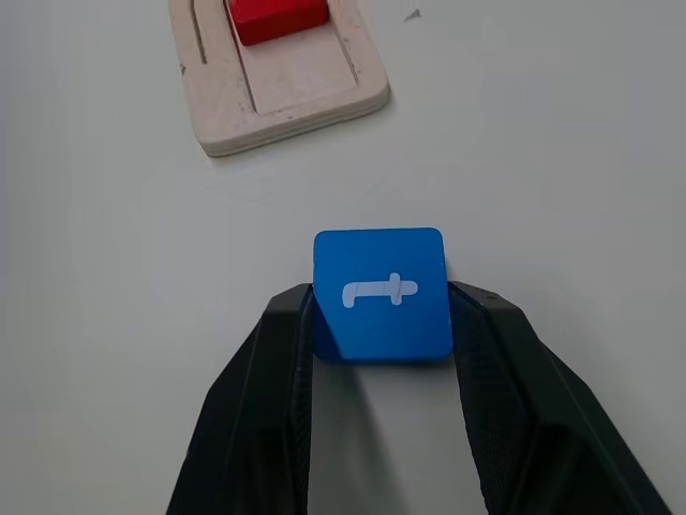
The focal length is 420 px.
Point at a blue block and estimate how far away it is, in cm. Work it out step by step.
Location: (379, 278)
Opposite edges: (314, 295), (447, 295)
Apparent size = 447 - 314 = 133 px
Physical size ≈ 2.9 cm
Depth = focal length * physical size / apparent size = 420 * 2.9 / 133 = 9.2 cm
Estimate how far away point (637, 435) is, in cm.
9.5
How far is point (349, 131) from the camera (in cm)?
12.8
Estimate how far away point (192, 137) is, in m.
0.131
